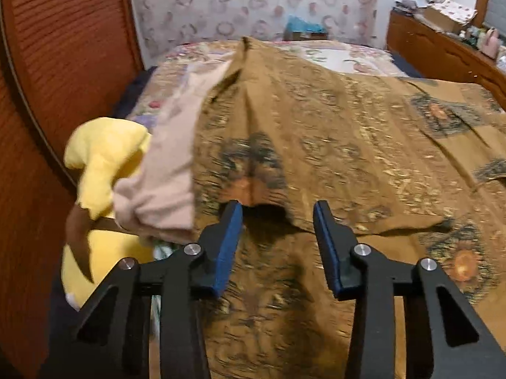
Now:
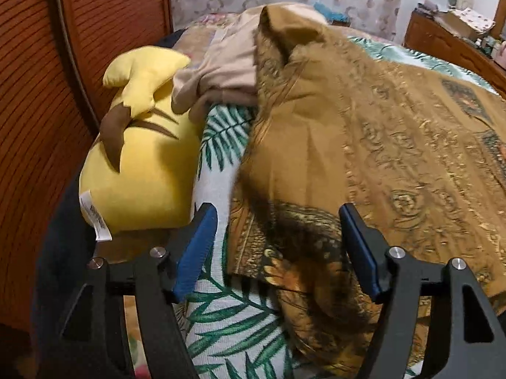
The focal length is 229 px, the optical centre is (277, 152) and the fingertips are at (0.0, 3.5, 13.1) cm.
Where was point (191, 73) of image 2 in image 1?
[131, 188]
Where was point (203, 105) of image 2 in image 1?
[146, 239]
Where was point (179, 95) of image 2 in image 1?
[122, 221]
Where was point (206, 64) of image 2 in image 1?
[142, 181]
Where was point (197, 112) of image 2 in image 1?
[144, 242]
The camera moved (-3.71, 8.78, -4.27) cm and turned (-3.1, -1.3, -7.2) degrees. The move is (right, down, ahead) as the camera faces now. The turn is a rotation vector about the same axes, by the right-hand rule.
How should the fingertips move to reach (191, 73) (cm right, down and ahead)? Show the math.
Same point in image 1: (131, 188)
Lens distortion: too large to triangulate
Estimated depth ≈ 21.2 cm
Right of the camera ≈ -8.8 cm
Down from the camera ≈ -8.1 cm
Offset = (right, down, depth) - fingertips = (-8.8, -8.1, 21.2) - (0.0, 3.5, 13.1) = (-8.8, -11.6, 8.1) cm
Between the fingers? no
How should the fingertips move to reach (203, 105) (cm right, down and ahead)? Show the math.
Same point in image 1: (146, 239)
Lens distortion: too large to triangulate
Estimated depth ≈ 18.9 cm
Right of the camera ≈ -6.4 cm
Down from the camera ≈ -4.1 cm
Offset = (right, down, depth) - fingertips = (-6.4, -4.1, 18.9) - (0.0, 3.5, 13.1) = (-6.4, -7.6, 5.8) cm
Between the fingers? no
